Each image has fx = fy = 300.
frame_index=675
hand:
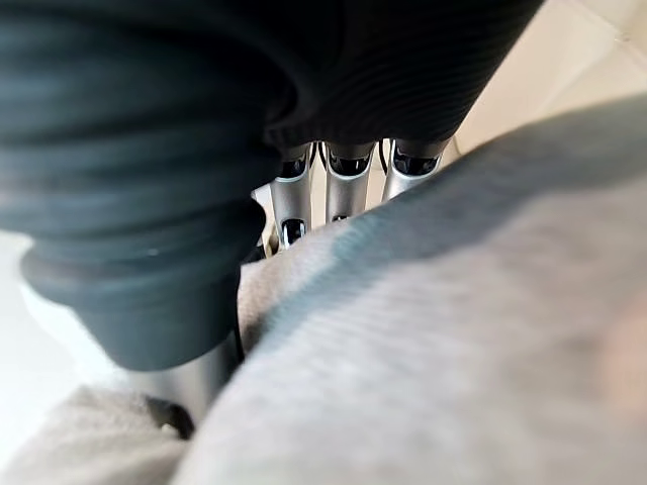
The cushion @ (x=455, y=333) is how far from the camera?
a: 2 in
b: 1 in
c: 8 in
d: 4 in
a: 2 in
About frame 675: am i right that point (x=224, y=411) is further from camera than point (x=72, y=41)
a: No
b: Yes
b: Yes
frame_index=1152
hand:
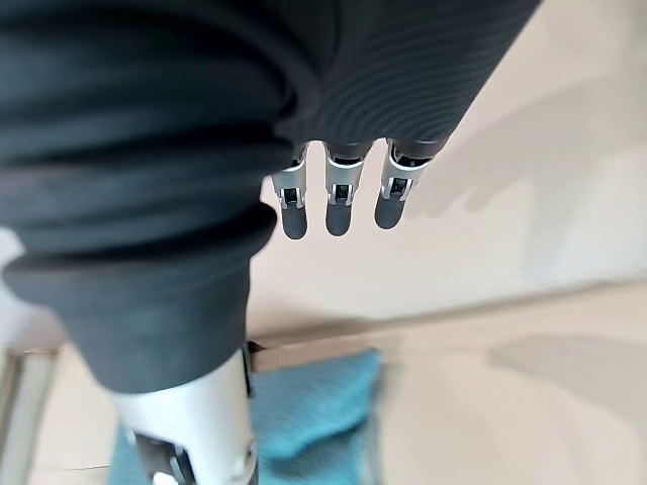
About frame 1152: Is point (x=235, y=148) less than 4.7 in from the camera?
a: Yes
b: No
a: Yes
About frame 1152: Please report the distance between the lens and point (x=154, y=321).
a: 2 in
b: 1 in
a: 2 in
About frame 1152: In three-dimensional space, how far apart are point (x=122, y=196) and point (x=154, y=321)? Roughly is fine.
1 in
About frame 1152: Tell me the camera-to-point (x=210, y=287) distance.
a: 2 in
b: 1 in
a: 2 in
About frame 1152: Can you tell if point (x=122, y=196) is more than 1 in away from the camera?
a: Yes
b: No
a: Yes
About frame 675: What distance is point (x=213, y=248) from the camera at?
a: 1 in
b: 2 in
b: 2 in
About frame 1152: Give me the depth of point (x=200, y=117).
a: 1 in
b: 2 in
b: 2 in
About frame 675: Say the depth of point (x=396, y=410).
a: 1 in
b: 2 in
b: 2 in
